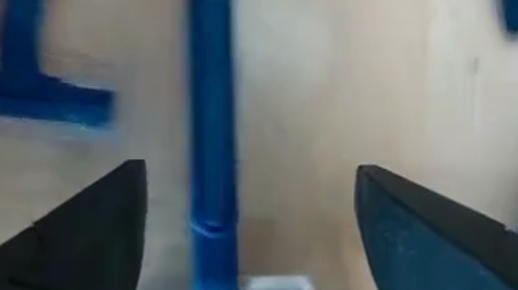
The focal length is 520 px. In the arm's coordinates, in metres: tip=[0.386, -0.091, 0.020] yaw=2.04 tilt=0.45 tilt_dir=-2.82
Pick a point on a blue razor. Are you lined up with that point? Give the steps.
Blue razor: at (207, 105)
Where the gripper would land: (249, 182)
Error right in the image ≈ -0.010 m
Error up in the image ≈ 0.016 m
Image right, in the arm's axes = (cos(yaw), sin(yaw)) = (cos(2.04), sin(2.04)) = (-0.452, 0.892)
Image up, in the arm's axes = (-sin(yaw), cos(yaw)) = (-0.892, -0.452)
Move = error right × image right + error up × image up = -0.010 × (-0.452, 0.892) + 0.016 × (-0.892, -0.452) = (-0.010, -0.016) m
Target = tip + move = (0.386, -0.091) + (-0.010, -0.016) = (0.376, -0.107) m
Distance to move = √((-0.010)² + (-0.016)²) = 0.019 m
Lined up (within 0.02 m)? 0.019 < 0.02, so yes
